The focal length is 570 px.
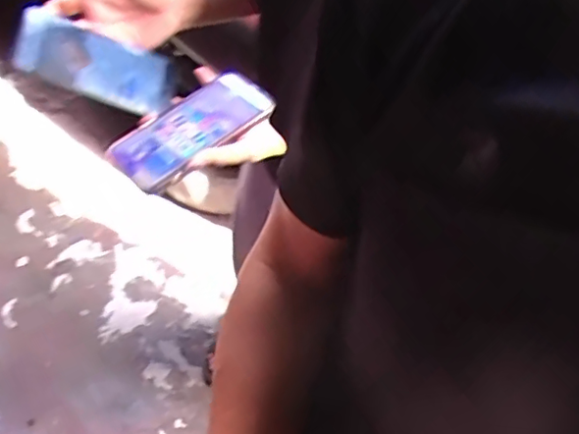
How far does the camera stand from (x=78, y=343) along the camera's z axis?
150.0 centimetres

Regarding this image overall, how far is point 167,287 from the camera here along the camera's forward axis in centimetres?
160.5

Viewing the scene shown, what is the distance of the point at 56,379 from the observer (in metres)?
1.429

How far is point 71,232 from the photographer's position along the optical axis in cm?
171.1

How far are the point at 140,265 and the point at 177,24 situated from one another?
109.8 cm

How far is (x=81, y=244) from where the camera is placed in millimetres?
1670

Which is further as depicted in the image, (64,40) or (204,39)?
(204,39)

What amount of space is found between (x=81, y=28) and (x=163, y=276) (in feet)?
3.626

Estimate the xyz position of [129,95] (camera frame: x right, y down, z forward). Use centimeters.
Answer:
(-17.2, -13.0, 61.6)

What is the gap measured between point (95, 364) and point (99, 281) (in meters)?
0.244

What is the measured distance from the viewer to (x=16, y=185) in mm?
1830

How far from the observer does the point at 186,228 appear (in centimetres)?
166.5

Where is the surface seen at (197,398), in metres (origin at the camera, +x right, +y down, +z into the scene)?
(-0.226, 0.446, 1.412)

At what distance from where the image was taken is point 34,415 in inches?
53.50

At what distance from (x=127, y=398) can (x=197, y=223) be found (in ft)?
1.705

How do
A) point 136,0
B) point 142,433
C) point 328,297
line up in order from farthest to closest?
point 142,433 > point 136,0 > point 328,297

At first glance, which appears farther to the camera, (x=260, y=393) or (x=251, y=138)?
(x=251, y=138)

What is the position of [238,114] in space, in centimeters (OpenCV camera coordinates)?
(-5.1, -10.4, 58.4)

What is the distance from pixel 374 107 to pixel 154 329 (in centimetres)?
138.1

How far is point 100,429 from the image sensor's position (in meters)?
1.360

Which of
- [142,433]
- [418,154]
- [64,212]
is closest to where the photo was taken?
[418,154]

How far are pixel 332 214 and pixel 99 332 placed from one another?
133.7 centimetres

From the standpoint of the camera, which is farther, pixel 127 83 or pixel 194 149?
pixel 127 83
